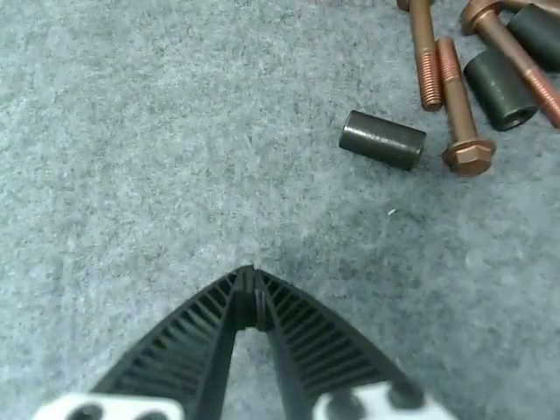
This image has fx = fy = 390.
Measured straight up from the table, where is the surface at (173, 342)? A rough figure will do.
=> It's 7 cm up.
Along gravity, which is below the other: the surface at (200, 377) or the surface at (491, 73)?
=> It's the surface at (491, 73).
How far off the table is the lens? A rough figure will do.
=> It's 17 cm up.
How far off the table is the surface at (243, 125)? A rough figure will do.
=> It's 0 cm up.
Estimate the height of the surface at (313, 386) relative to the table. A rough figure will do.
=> It's 8 cm up.
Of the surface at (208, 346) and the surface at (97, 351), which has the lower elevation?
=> The surface at (97, 351) is lower.
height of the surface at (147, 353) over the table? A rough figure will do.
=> It's 7 cm up.
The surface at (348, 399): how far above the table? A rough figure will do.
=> It's 8 cm up.
